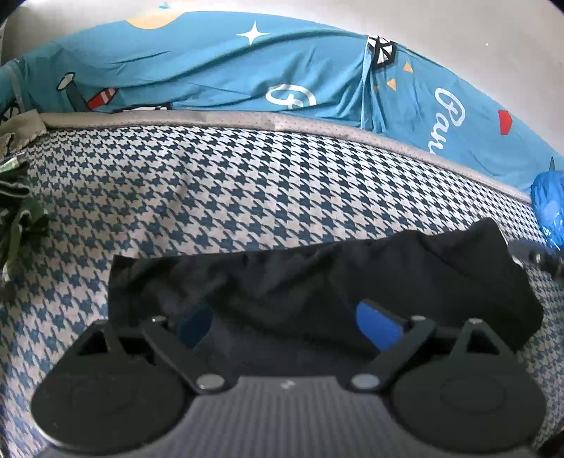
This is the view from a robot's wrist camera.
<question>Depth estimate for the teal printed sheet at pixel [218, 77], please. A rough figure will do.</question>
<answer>335 millimeters.</answer>
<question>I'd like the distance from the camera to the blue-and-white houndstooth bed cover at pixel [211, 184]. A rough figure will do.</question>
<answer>Its depth is about 281 millimeters.</answer>
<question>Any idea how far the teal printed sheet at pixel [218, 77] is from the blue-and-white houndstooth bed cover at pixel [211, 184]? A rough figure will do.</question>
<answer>About 197 millimeters apart.</answer>
